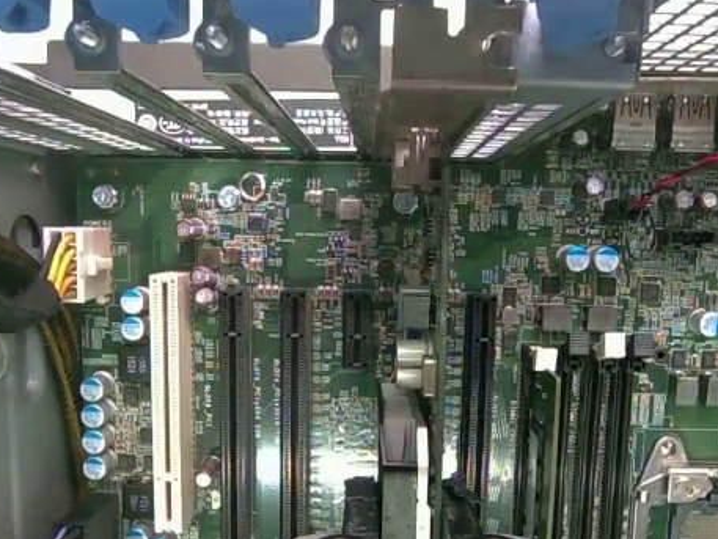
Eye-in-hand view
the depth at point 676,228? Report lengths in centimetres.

20.1 centimetres.

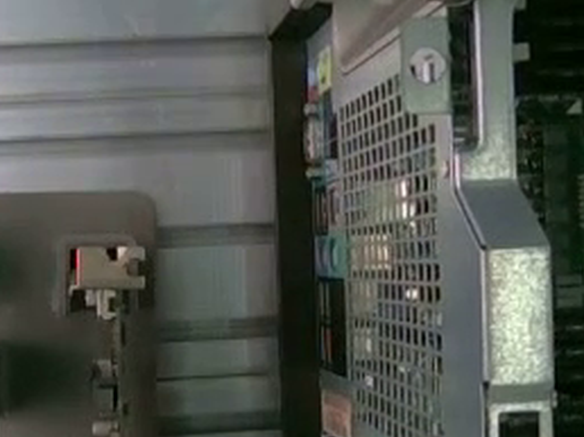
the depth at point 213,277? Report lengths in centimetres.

37.9 centimetres.

